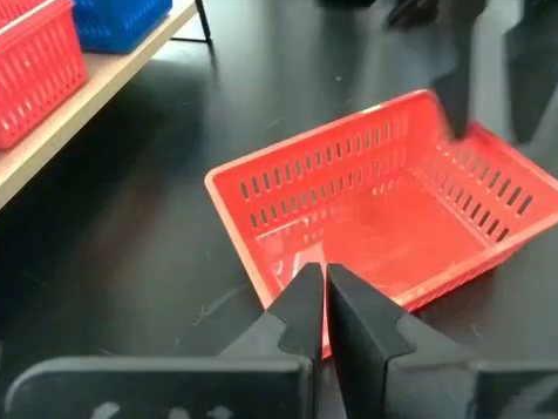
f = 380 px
Pixel [128, 181] sits 11.7 inches from the camera.
The depth of pixel [36, 279] is 9.8 inches.
Pixel [160, 156] sits 12.3 inches from the camera.
